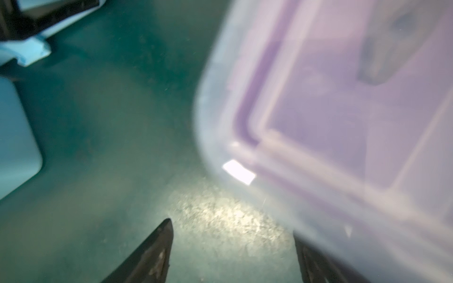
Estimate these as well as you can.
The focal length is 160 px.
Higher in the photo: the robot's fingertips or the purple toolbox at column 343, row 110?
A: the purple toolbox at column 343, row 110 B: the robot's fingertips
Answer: A: the purple toolbox at column 343, row 110
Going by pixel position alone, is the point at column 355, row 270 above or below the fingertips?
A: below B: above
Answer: A: below
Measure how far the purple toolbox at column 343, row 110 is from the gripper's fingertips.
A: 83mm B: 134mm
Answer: B: 134mm
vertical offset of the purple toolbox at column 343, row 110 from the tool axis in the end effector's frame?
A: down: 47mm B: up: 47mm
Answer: B: up: 47mm
